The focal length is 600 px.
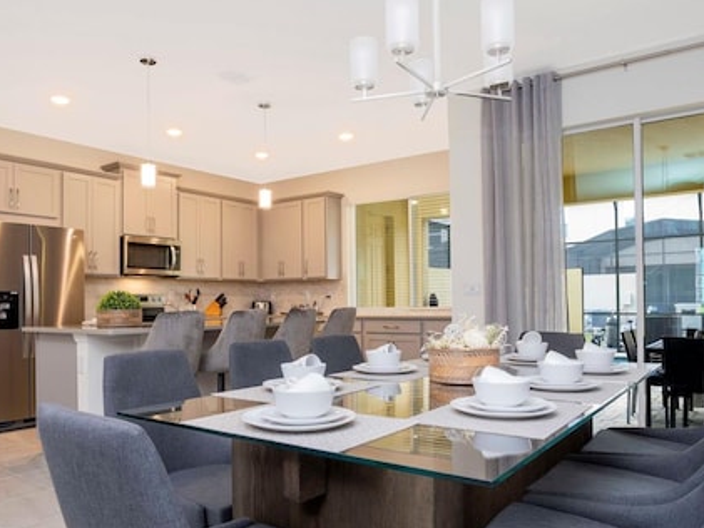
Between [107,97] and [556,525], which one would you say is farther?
[107,97]

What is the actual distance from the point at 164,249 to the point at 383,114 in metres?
2.78

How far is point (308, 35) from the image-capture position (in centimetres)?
375

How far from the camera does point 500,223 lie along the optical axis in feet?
14.8

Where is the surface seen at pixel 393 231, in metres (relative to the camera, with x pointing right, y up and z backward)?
(0.48, 0.37, -7.05)

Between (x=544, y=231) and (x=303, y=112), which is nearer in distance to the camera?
(x=544, y=231)

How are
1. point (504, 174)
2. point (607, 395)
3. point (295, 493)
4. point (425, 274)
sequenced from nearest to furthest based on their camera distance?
point (295, 493) → point (607, 395) → point (504, 174) → point (425, 274)

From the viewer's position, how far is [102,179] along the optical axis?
5934mm

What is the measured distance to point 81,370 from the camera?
3738mm

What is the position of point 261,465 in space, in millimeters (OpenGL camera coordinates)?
(-243, -542, -1567)

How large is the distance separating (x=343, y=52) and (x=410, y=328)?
3031 mm

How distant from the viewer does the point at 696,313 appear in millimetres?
4033

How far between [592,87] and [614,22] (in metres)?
0.67

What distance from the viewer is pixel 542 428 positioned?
1305 millimetres

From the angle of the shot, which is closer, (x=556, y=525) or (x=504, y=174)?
(x=556, y=525)

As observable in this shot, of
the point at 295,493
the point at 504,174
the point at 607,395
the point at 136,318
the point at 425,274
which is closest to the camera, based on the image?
the point at 295,493

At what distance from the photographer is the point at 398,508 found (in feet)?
4.29

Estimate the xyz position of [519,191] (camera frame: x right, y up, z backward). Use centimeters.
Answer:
(122, 53, -447)

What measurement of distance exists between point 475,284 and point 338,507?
3428 millimetres

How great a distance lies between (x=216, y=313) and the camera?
621cm

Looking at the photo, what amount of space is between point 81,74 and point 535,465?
12.7 ft

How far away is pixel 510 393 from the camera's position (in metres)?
1.44

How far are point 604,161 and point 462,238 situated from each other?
3.75 feet
